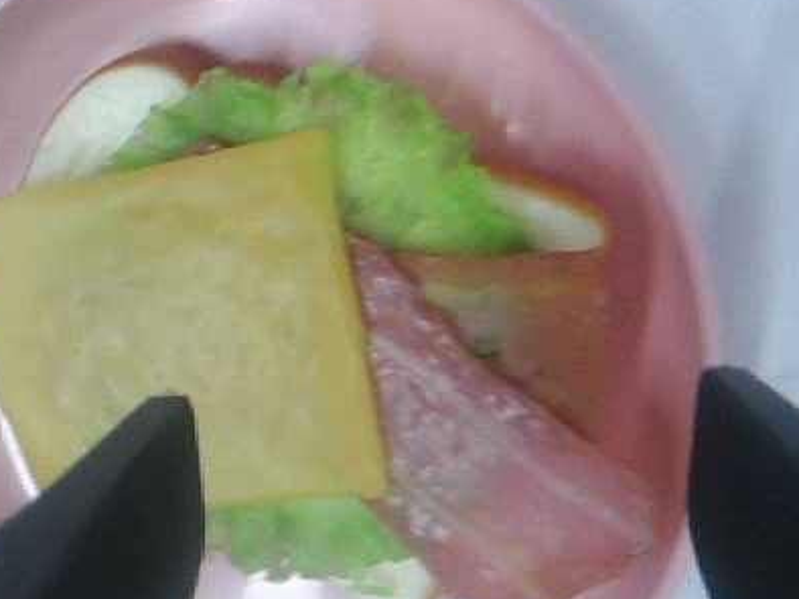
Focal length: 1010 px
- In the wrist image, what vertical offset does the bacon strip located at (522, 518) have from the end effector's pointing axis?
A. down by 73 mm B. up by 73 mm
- A
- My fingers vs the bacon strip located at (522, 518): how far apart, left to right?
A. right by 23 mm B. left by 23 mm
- A
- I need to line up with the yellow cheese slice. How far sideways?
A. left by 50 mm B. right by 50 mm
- A
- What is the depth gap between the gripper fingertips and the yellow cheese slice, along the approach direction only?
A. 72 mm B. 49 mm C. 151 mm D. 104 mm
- D
